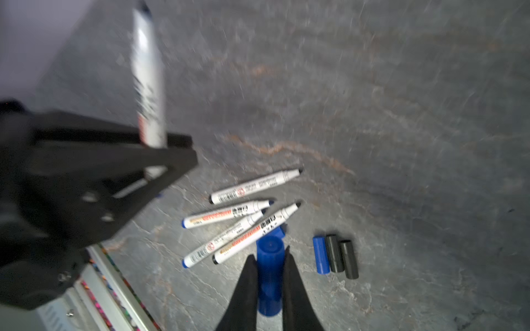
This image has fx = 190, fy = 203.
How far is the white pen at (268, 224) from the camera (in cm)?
22.9
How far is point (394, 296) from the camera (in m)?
0.190
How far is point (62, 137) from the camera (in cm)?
10.6
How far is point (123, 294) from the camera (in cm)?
26.4
